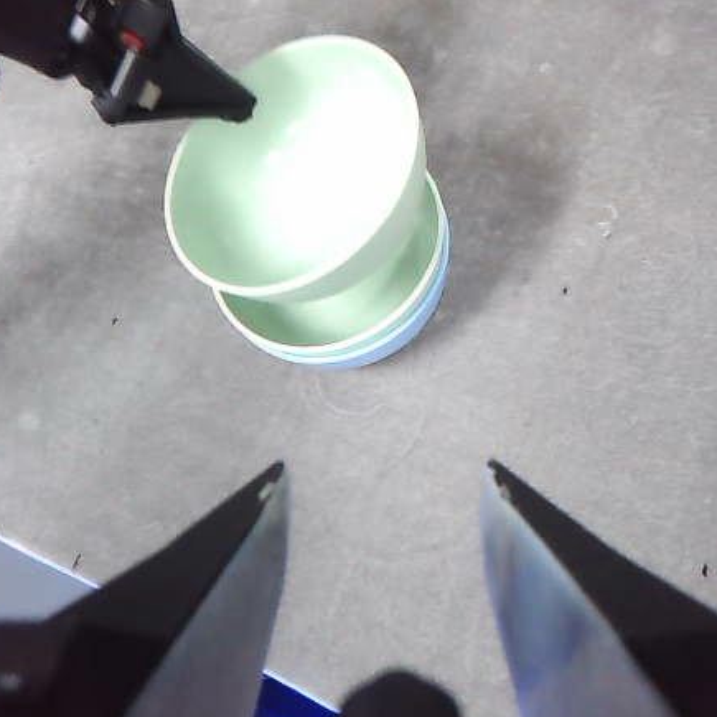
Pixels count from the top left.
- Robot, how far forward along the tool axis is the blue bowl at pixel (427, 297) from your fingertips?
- 10.2 inches
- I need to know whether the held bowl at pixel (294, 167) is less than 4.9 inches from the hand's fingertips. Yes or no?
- no
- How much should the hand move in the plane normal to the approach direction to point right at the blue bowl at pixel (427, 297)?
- right 0.9 inches / down 2.0 inches
